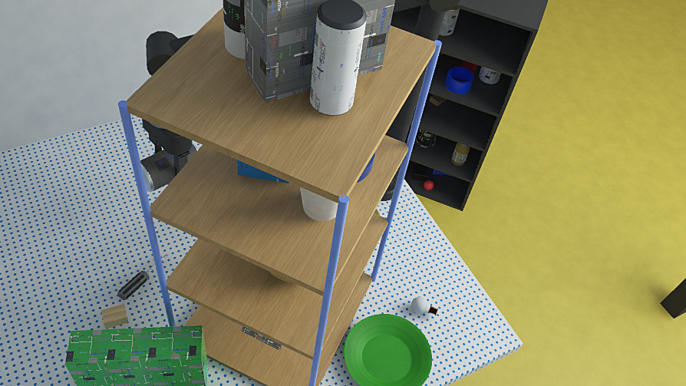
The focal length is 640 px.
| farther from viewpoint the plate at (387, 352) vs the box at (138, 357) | The plate. |
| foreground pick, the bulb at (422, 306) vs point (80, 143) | The bulb at (422, 306). |
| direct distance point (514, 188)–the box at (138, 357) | 201 cm. |
